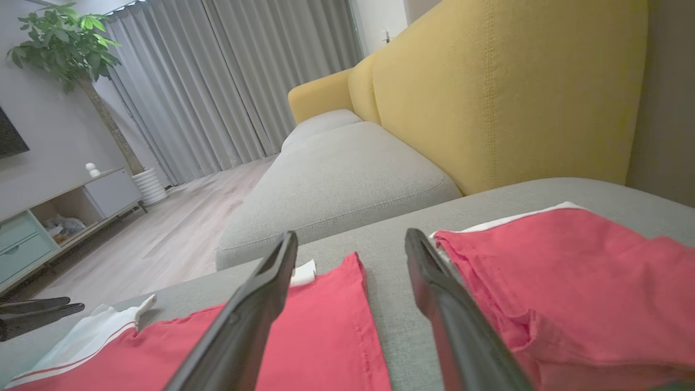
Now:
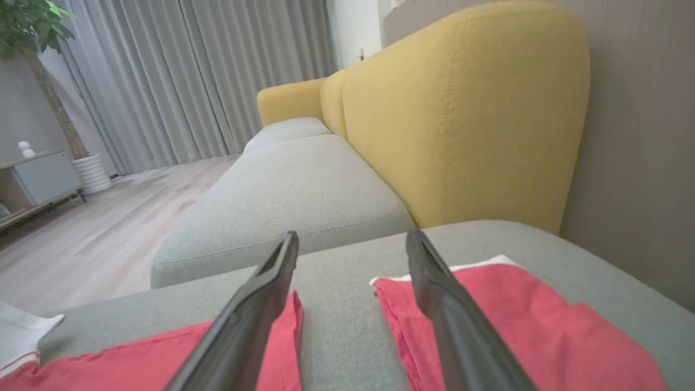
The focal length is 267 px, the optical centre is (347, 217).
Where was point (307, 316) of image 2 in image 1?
[370, 275]
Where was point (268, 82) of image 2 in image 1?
[297, 82]
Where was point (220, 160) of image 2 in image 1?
[259, 162]
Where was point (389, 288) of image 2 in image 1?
[452, 236]
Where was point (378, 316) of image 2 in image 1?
hidden
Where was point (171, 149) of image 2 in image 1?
[214, 157]
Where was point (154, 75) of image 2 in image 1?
[193, 89]
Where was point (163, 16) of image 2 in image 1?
[194, 32]
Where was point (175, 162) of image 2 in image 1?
[219, 168]
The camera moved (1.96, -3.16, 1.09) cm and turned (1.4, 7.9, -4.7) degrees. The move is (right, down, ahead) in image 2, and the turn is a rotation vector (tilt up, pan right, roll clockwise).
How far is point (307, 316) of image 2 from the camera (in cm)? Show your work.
Match in image 1: (370, 275)
Lens distortion: small
Without the rotation = (370, 275) rotated by (-1.4, -7.9, 4.7) degrees = (328, 282)
Shift in y = 282 - 316 = -34 px
Pixels from centre = 282 - 217 = 65 px
Depth = (focal length * move down - pixels from centre * move ahead) / shift = (267 * (-3.16) - 65 * 1.09) / (-34) = (-843.72 - 70.85) / (-34) = -914.57 / (-34) = 26.9 cm
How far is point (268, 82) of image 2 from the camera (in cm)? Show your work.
Match in image 1: (297, 82)
Lens distortion: small
Without the rotation = (297, 82) rotated by (-1.4, -7.9, 4.7) degrees = (270, 81)
Shift in x = 270 - 268 = 2 px, too small to triangulate
Estimated depth: about 316.1 cm
